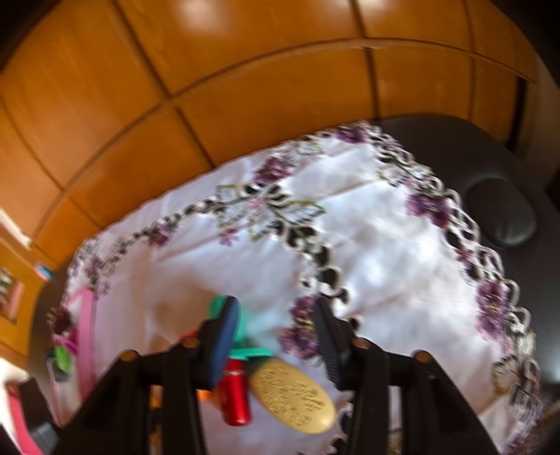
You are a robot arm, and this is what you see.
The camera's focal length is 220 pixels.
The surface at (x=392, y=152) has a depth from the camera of 0.269 m.
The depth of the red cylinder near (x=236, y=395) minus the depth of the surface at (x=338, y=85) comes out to -0.182 m.
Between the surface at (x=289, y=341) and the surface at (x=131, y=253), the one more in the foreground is the surface at (x=289, y=341).
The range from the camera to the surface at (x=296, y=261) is 0.224 m.
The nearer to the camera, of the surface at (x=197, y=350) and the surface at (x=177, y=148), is the surface at (x=197, y=350).
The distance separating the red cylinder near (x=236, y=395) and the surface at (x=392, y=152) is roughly 0.357 m.
